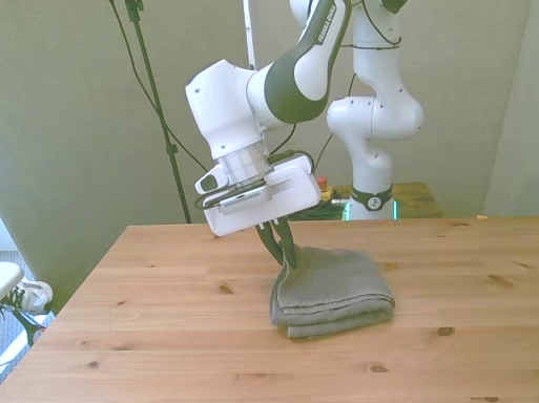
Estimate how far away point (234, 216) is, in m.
0.706
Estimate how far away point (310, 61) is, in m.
0.599
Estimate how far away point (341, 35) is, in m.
0.656
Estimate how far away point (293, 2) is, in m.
0.722
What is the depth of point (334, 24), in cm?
64.5
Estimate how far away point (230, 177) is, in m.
0.654
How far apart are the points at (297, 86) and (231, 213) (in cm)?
23.6
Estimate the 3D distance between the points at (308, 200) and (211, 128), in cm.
18.4
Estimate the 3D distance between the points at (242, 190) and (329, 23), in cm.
28.8
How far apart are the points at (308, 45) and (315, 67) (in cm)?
3.6
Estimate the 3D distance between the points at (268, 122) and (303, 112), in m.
0.077
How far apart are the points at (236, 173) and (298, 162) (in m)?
0.099
